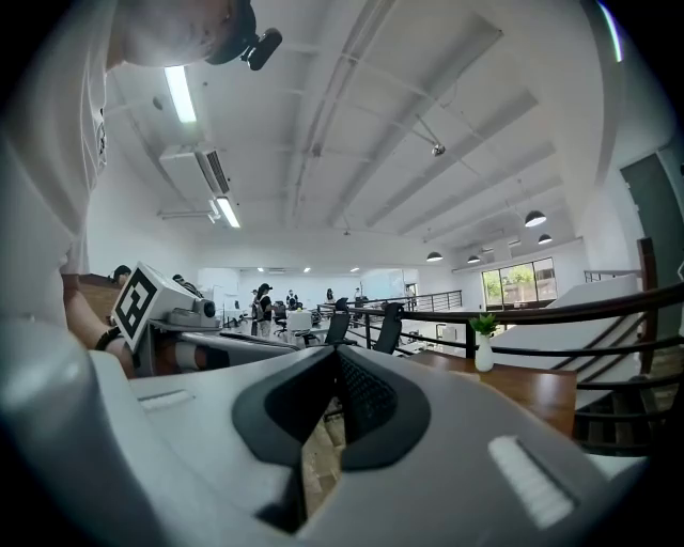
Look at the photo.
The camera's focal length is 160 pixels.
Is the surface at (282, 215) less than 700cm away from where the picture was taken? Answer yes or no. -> yes
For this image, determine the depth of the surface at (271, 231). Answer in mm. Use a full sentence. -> The estimated depth of the surface at (271, 231) from the camera is 5017mm.
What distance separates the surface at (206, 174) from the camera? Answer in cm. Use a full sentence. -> Seen from the camera, the surface at (206, 174) lies at a depth of 173.9cm.
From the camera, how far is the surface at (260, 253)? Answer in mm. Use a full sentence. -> The surface at (260, 253) lies at roughly 4864mm from the camera.
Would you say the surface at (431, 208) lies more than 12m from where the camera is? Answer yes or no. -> no
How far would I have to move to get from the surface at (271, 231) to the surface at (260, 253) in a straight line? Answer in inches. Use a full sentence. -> Going straight from the surface at (271, 231) to the surface at (260, 253) covers 32.6in.
